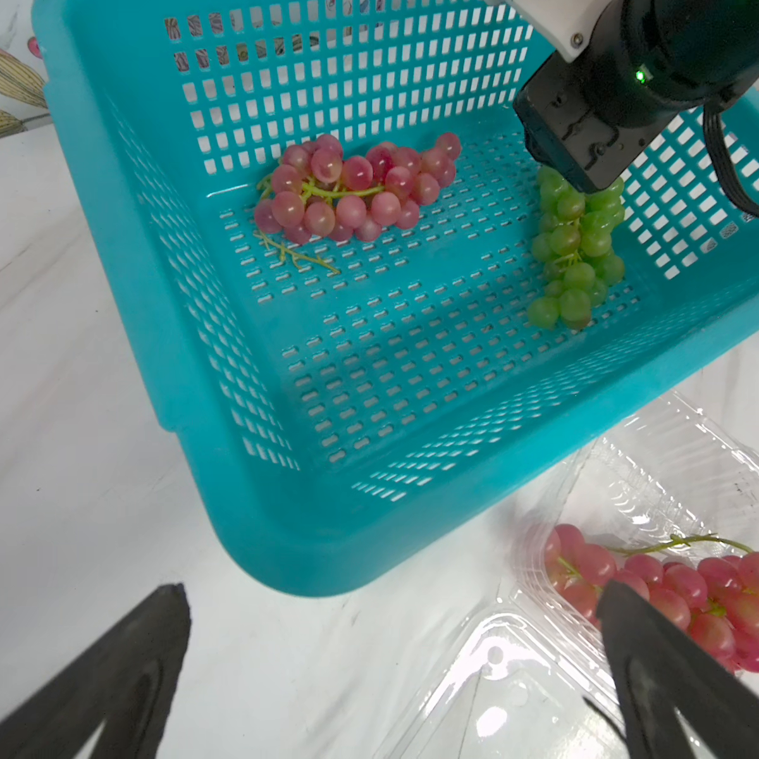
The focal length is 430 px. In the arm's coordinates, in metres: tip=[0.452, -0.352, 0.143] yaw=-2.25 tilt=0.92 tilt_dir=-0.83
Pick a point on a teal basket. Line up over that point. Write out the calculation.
Teal basket: at (365, 399)
Spot straight below the gripper: (346, 594)
Error right in the picture ≈ 0.006 m
Error up in the picture ≈ 0.095 m
Picture right, in the arm's axes = (cos(yaw), sin(yaw)) = (cos(-2.25), sin(-2.25)) = (-0.628, -0.778)
Picture up, in the arm's axes = (-sin(yaw), cos(yaw)) = (0.778, -0.628)
Move = error right × picture right + error up × picture up = 0.006 × (-0.628, -0.778) + 0.095 × (0.778, -0.628) = (0.070, -0.064) m
Target = tip + move = (0.452, -0.352) + (0.070, -0.064) = (0.522, -0.416) m
Length of the move = √(0.070² + (-0.064)²) = 0.095 m
Lined up already (within 0.02 m)? 0.095 ≥ 0.02, so no
